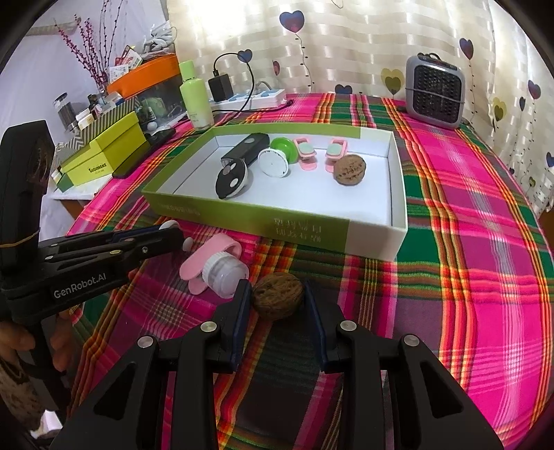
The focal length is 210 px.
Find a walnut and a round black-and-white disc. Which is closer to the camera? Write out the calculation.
Walnut: at (277, 294), depth: about 10.8 cm
Round black-and-white disc: at (231, 180), depth: about 19.9 cm
Comparison: 10.8 < 19.9
Answer: walnut
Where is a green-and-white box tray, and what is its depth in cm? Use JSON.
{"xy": [339, 227], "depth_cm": 12.8}
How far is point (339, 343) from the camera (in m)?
0.07
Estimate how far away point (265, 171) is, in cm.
21.4
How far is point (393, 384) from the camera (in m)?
0.06
